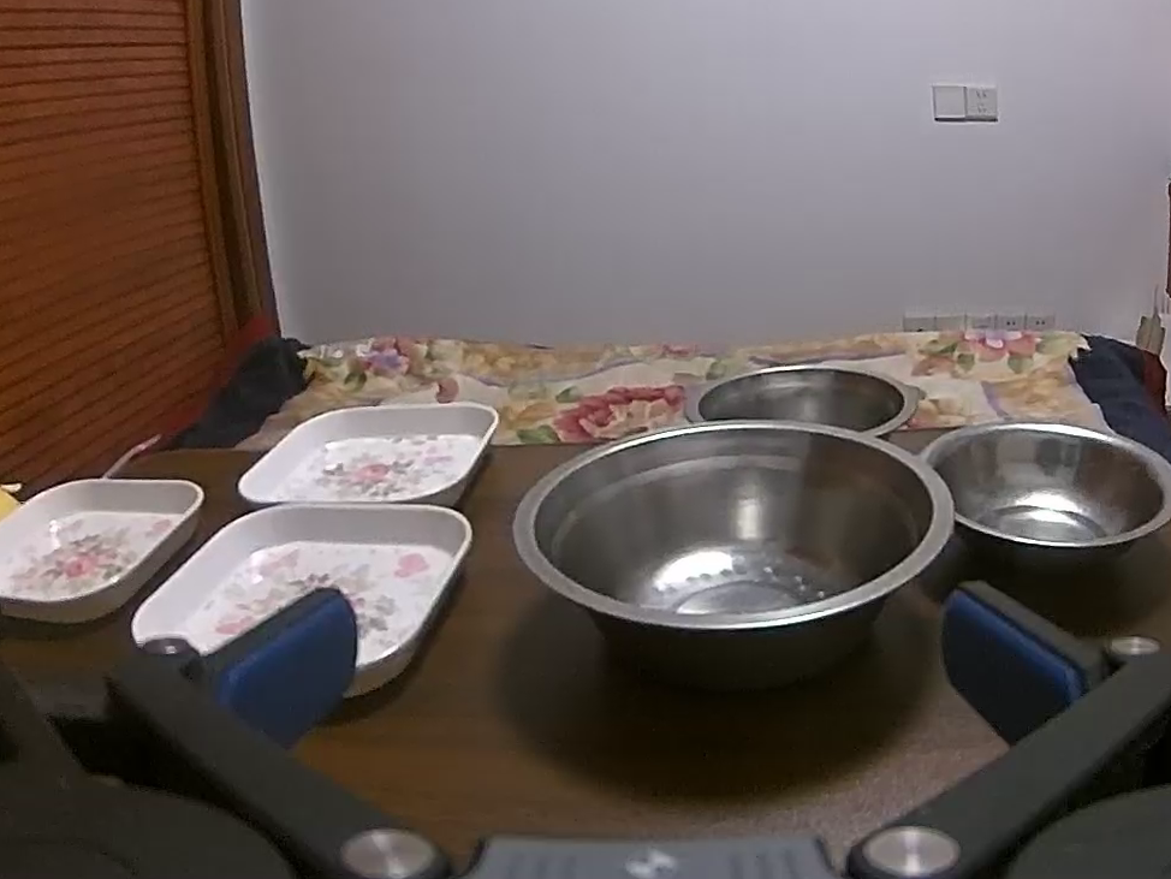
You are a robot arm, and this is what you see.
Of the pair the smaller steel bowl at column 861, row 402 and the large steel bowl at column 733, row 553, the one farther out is the smaller steel bowl.
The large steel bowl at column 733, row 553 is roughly 14.8 cm across.
